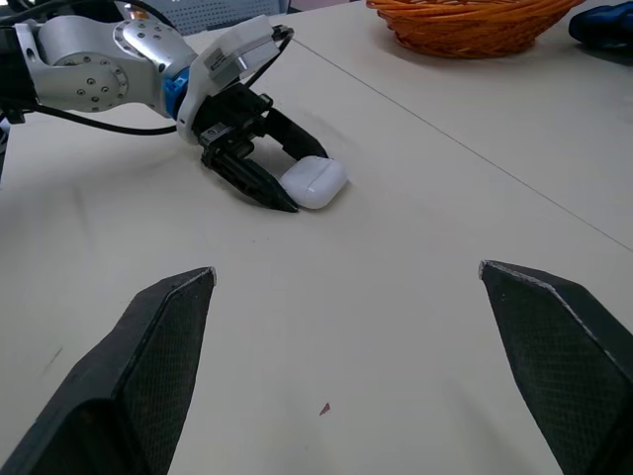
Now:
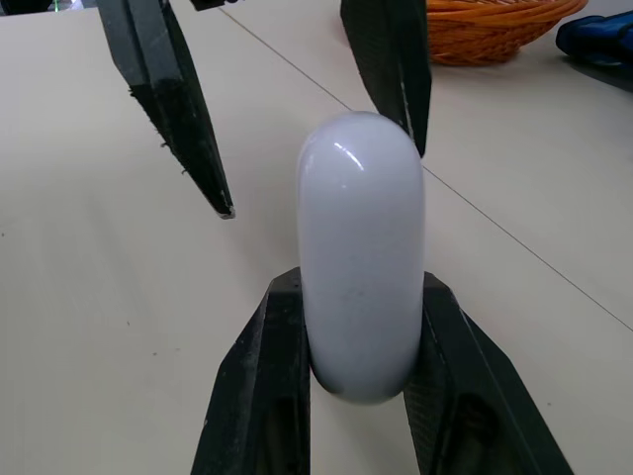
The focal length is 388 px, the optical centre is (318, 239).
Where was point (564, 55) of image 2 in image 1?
[577, 43]
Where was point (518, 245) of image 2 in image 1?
[512, 182]
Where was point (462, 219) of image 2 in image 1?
[468, 166]
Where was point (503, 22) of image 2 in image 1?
[511, 18]
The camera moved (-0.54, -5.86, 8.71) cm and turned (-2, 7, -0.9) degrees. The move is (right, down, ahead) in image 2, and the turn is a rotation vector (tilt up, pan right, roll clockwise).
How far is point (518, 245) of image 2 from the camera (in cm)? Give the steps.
Same point in image 1: (512, 182)
Lens distortion: small
Without the rotation = (512, 182) rotated by (2, -7, 0.9) degrees = (458, 174)
Parallax in y = 174 - 245 = -71 px
Pixels from centre = 174 - 239 = -65 px
Depth = (focal length * move down - pixels from centre * move ahead) / parallax = (388 * (-5.86) - (-65) * 8.71) / (-71) = (-2273.68 - (-566.15)) / (-71) = -1707.53 / (-71) = 24.0 cm
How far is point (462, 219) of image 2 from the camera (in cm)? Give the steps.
Same point in image 1: (468, 166)
Lens distortion: small
Without the rotation = (468, 166) rotated by (2, -7, 0.9) degrees = (418, 157)
Parallax in y = 157 - 219 = -62 px
Pixels from centre = 157 - 239 = -82 px
Depth = (focal length * move down - pixels from centre * move ahead) / parallax = (388 * (-5.86) - (-82) * 8.71) / (-62) = (-2273.68 - (-714.22)) / (-62) = -1559.46 / (-62) = 25.2 cm
